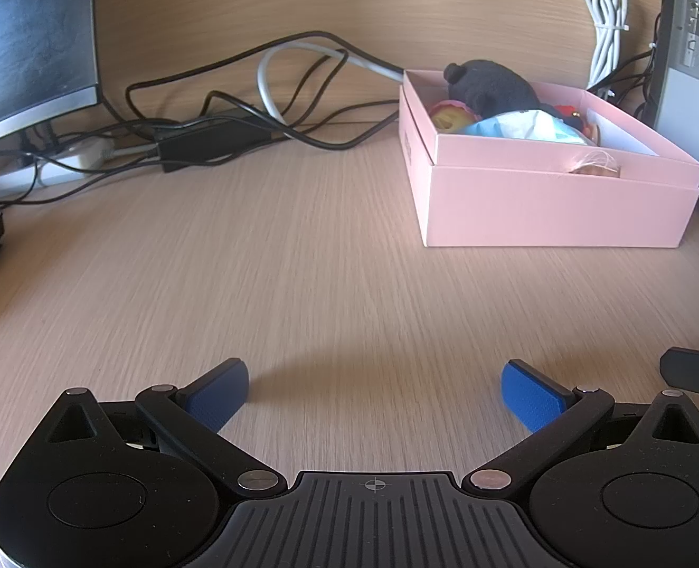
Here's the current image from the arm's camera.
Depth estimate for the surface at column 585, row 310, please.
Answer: The depth of the surface at column 585, row 310 is 182 mm.
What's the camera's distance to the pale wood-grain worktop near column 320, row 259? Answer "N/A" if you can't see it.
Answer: Seen from the camera, the pale wood-grain worktop near column 320, row 259 lies at a depth of 223 mm.
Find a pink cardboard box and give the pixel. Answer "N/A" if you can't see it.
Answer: column 557, row 207
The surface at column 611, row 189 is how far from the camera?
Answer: Looking through the camera, the surface at column 611, row 189 is about 196 mm away.
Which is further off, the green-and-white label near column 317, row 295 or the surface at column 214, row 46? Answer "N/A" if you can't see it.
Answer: N/A
